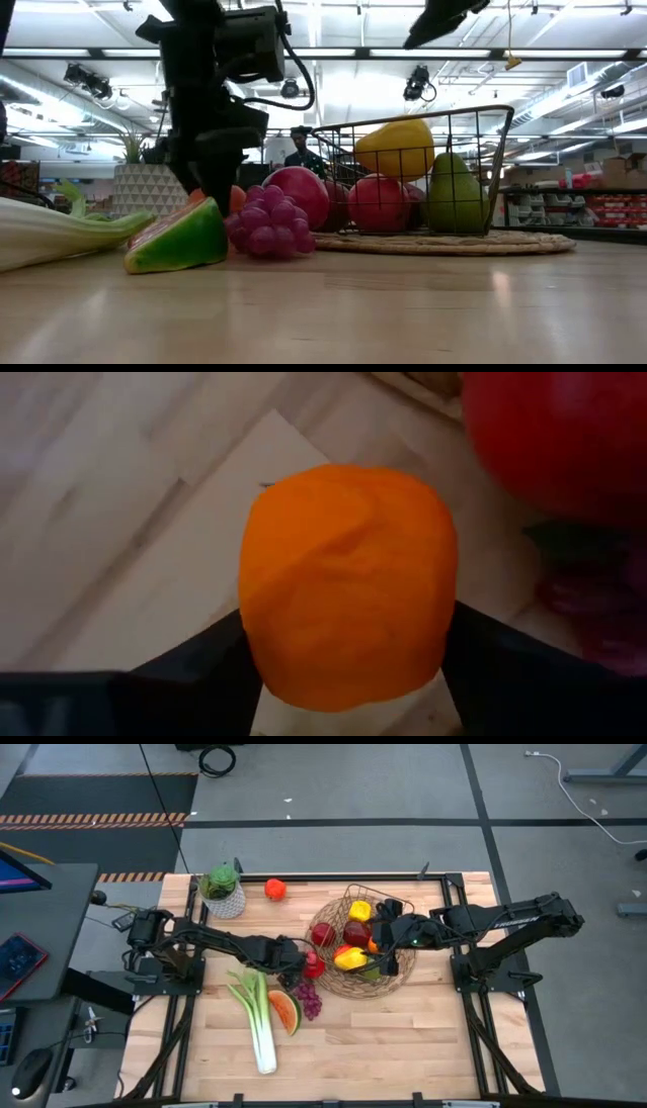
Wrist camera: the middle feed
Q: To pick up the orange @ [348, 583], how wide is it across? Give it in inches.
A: approx. 2.1 in
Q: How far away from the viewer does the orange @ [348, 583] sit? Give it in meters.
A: approx. 0.077 m
